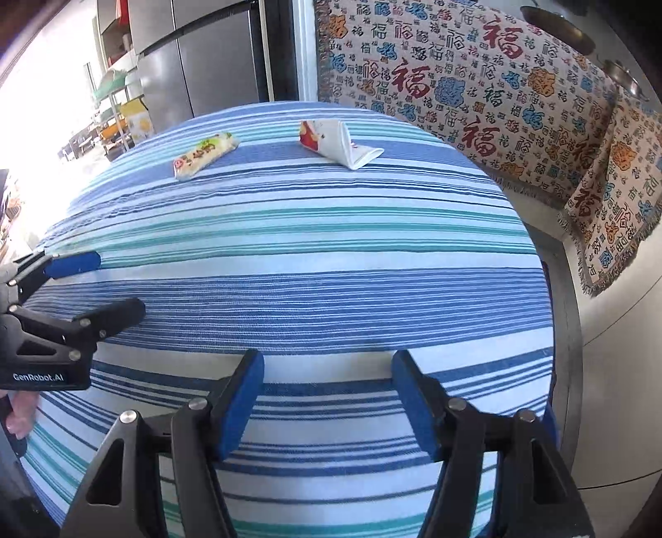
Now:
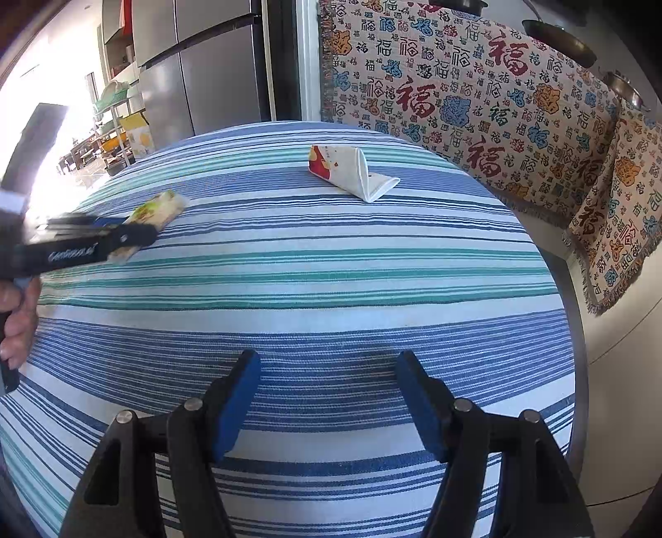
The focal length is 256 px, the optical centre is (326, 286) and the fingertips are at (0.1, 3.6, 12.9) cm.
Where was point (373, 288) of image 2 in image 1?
[351, 237]
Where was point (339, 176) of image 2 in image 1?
[326, 147]
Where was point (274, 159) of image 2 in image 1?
[268, 135]
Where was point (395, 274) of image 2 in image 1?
[373, 227]
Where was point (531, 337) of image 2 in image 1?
[505, 288]
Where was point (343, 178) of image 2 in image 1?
[329, 148]
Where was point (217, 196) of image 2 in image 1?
[214, 169]
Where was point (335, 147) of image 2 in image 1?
[321, 121]
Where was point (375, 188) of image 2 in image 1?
[359, 157]
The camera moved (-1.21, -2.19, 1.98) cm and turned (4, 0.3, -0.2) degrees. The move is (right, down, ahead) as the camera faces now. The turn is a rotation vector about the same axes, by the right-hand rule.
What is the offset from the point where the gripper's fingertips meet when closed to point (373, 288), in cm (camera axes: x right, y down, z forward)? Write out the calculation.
Same point in image 1: (351, 237)
Lens distortion: small
Without the rotation = (351, 237) rotated by (-4, -0.3, 0.2) degrees = (350, 255)
Shift in y = 255 − 288 = -33 px
Pixels from centre = 255 − 286 = -31 px
Depth = (focal length × move down − pixels from centre × move ahead) ÷ shift = (256 × (-2.19) − (-31) × 1.98) ÷ (-33) = (-560.64 − (-61.38)) ÷ (-33) = -499.26 ÷ (-33) = 15.1 cm
Right of the camera = (x − centre x) × depth ÷ focal length = (373 − 326) × 15.1 ÷ 256 = 2.8 cm
Down from the camera = (y − centre y) × depth ÷ focal length = (288 − 286) × 15.1 ÷ 256 = 0.1 cm
Offset = (right, down, depth) − fingertips = (2.8, 0.1, 15.1) − (0.1, 3.6, 12.9) = (2.7, -3.5, 2.2) cm
Between the fingers? no
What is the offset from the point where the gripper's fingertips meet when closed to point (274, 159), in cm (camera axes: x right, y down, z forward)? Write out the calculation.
Same point in image 1: (268, 135)
Lens distortion: too large to triangulate
Depth ≈ 27.6 cm
Right of the camera ≈ -6.3 cm
Down from the camera ≈ -15.3 cm
Offset = (right, down, depth) − fingertips = (-6.3, -15.3, 27.6) − (0.1, 3.6, 12.9) = (-6.4, -18.9, 14.7) cm
Between the fingers? no
